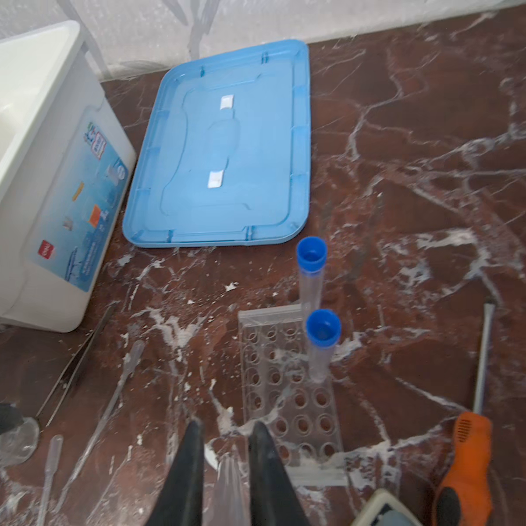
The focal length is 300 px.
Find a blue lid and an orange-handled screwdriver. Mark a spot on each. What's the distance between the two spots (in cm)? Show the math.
Blue lid: pixel (220, 185), depth ≈ 39.9 cm
Orange-handled screwdriver: pixel (463, 506), depth ≈ 20.0 cm
Difference in the image plane ≈ 30.2 cm
Depth difference = 39.9 - 20.0 = 19.9 cm
Straight-line distance = √(difference in the image plane² + depth difference²) = √(30.2² + 19.9²) = 36.2 cm
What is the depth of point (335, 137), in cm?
38.6
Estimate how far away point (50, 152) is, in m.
0.305
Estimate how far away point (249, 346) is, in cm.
30.8
